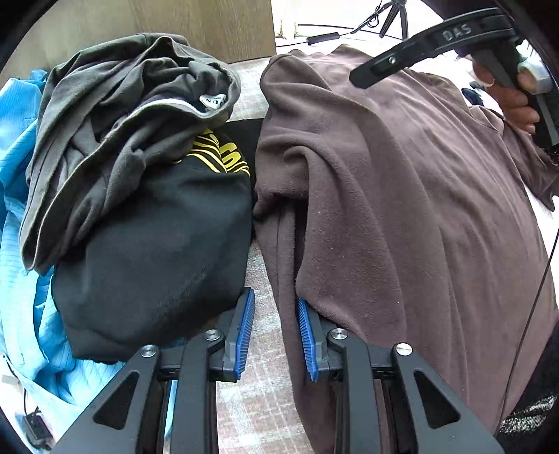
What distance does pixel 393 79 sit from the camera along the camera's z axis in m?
0.226

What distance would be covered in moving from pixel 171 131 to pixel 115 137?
1.39 inches

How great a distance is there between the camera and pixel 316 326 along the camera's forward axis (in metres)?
0.084

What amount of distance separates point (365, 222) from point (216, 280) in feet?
0.270

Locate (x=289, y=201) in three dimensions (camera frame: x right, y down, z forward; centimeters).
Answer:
(0.8, -2.1, 12.9)

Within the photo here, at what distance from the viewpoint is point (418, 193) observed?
12.5cm

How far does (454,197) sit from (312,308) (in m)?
0.175

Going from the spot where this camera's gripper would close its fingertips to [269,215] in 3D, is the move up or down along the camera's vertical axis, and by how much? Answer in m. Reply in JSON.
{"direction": "up", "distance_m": 0.049}

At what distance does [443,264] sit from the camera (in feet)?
0.390

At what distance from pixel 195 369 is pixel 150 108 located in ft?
0.416

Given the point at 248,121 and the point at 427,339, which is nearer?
the point at 427,339

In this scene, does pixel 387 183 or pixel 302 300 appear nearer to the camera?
pixel 302 300

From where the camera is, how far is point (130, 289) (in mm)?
85

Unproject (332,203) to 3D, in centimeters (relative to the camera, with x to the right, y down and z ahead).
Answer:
(2.8, -1.7, 10.5)

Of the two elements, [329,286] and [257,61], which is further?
[257,61]

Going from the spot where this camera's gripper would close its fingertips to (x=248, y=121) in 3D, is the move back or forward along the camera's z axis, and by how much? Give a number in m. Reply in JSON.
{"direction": "forward", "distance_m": 0.054}

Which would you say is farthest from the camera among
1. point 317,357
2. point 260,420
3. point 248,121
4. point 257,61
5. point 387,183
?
point 257,61

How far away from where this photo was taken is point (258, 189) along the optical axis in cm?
13.5

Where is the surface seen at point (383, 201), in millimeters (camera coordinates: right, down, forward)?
(70, -23, 127)

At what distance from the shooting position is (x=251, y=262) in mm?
139

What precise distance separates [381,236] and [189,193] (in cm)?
10.5

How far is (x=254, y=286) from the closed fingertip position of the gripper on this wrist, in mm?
14

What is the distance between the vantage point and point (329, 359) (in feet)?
0.220

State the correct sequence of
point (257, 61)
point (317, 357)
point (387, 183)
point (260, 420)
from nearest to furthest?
1. point (317, 357)
2. point (260, 420)
3. point (387, 183)
4. point (257, 61)

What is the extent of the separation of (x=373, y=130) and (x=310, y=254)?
105mm

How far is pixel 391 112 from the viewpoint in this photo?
0.189 meters

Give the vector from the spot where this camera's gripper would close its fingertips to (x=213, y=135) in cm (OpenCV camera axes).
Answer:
(-4.7, -11.3, 1.8)
